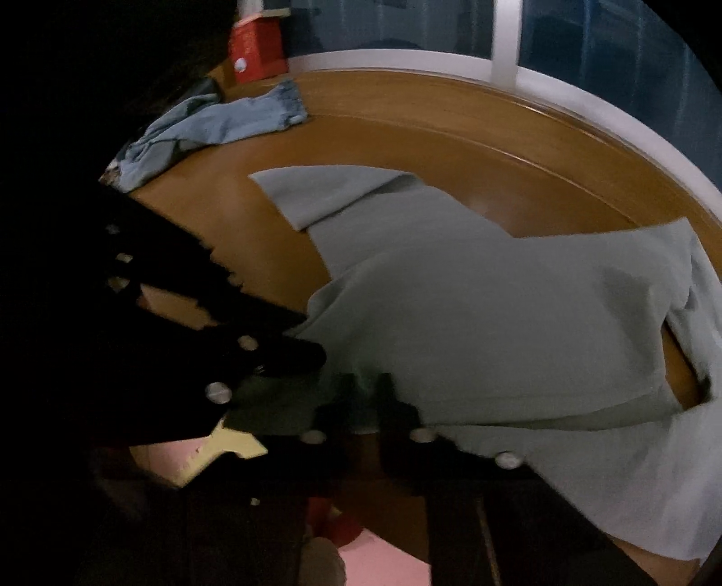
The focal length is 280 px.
From the viewpoint of this photo, pixel x=511, y=290 is 0.16 meters away.
Pixel x=483, y=264 appears at a camera distance of 0.17 meters.
Of pixel x=375, y=210 and pixel x=418, y=345, the shallower in depth is pixel x=418, y=345.
Pixel x=447, y=86 lies at roughly 0.28 meters from the camera.
The camera is separated from pixel x=428, y=75 by 0.28 meters.
The direct distance between pixel x=428, y=75 and pixel x=483, y=264 works out to 0.32 meters.
The distance between the lens and pixel x=534, y=344 is 0.14 meters.
